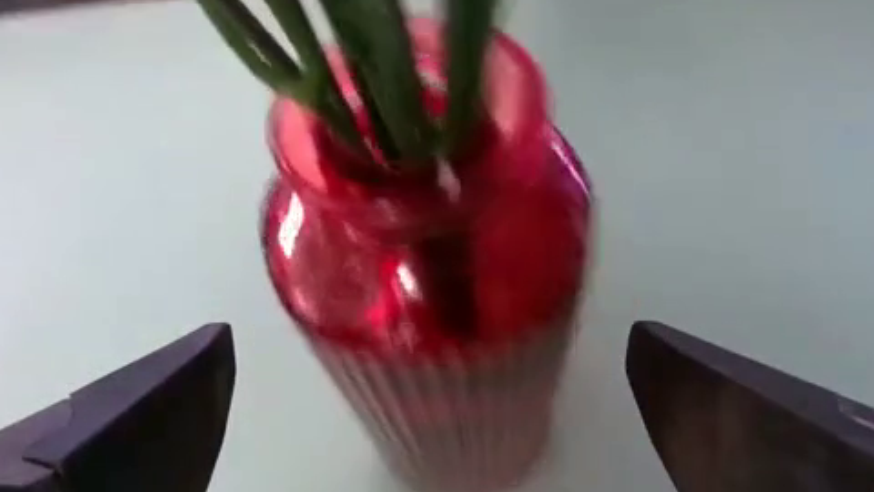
Pointing the fingers straight at the ribbed red vase calls for a shift of 0.1 inches left and 0.9 inches up.
